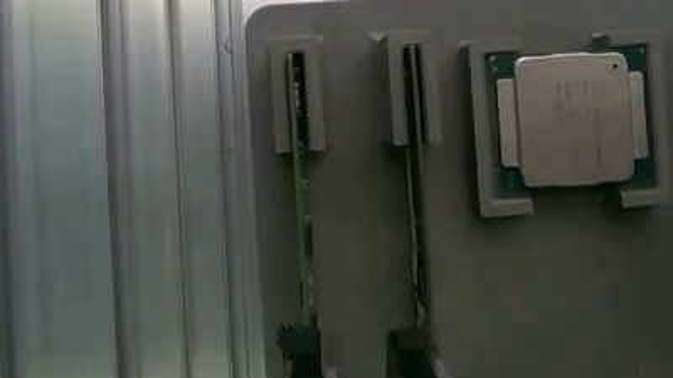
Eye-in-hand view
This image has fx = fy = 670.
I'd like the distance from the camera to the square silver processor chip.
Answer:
About 214 millimeters.
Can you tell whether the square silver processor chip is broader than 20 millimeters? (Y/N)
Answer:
Y.
